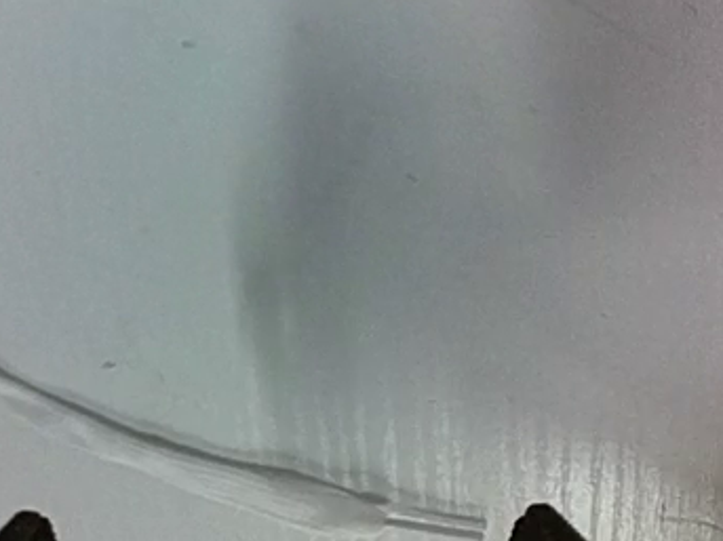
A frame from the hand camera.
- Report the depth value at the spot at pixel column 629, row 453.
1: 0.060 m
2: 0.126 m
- 2
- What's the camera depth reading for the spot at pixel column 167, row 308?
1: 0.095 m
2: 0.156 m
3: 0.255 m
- 2
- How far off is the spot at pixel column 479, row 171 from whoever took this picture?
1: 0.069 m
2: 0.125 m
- 2
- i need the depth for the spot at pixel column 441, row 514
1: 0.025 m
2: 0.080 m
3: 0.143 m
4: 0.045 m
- 3
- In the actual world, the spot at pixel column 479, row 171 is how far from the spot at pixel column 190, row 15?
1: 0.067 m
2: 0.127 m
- 1
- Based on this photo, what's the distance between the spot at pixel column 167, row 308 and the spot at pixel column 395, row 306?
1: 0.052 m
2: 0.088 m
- 1
